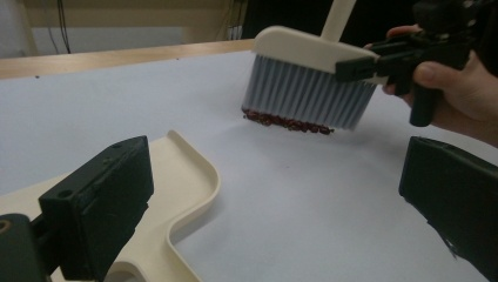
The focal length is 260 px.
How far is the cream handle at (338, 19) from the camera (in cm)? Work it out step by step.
Actual span ≈ 1.9 cm
Opposite edges: (328, 15), (345, 22)
Apparent span = √((345 − 328)² + (22 − 15)²) = 18 px
Depth = focal length × actual span / apparent span = 260 × 1.9 / 18 = 27.4 cm
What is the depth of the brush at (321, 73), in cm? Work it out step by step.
Actual span ≈ 15.8 cm
Opposite edges: (242, 106), (372, 52)
Apparent span = √((372 − 242)² + (106 − 52)²) = 141 px
Depth = focal length × actual span / apparent span = 260 × 15.8 / 141 = 29.1 cm
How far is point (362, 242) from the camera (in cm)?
23.0
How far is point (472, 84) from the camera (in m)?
0.262
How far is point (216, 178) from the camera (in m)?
0.233
